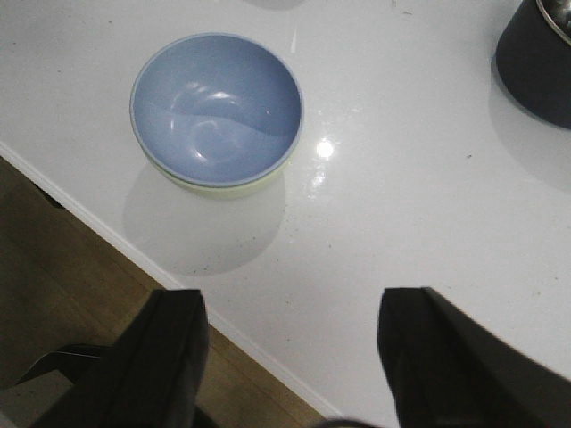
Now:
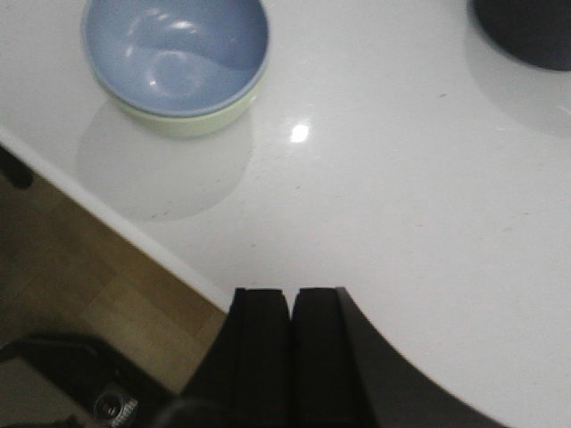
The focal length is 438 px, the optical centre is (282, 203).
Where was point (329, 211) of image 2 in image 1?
[356, 271]
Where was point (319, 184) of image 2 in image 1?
[347, 243]
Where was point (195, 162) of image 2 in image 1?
[232, 221]
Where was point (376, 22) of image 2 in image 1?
[404, 82]
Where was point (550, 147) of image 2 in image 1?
out of view
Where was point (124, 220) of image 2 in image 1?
[166, 276]
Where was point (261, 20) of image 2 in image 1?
[297, 94]
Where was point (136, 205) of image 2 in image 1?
[178, 262]
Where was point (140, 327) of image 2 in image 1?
hidden
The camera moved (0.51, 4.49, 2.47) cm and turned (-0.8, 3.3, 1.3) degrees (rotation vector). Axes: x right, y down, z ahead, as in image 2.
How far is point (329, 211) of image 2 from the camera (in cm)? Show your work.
Match in image 1: (356, 271)
Lens distortion: small
Corrected for the turn = (356, 271) rotated by (0.8, -3.3, -1.3) degrees = (332, 263)
Disparity in y = 263 - 211 = 52 px
Pixels from centre = 263 - 203 = 60 px
Depth = (focal length * move down - pixels from centre * move ahead) / disparity = (438 * 4.49 - 60 * 2.47) / 52 = (1966.62 - 148.2) / 52 = 1818.42 / 52 = 35.0 cm
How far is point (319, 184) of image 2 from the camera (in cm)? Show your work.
Match in image 1: (347, 243)
Lens distortion: small
Corrected for the turn = (347, 243) rotated by (0.8, -3.3, -1.3) degrees = (322, 235)
Disparity in y = 235 - 184 = 51 px
Pixels from centre = 235 - 203 = 32 px
Depth = (focal length * move down - pixels from centre * move ahead) / disparity = (438 * 4.49 - 32 * 2.47) / 51 = (1966.62 - 79.04) / 51 = 1887.58 / 51 = 37.0 cm
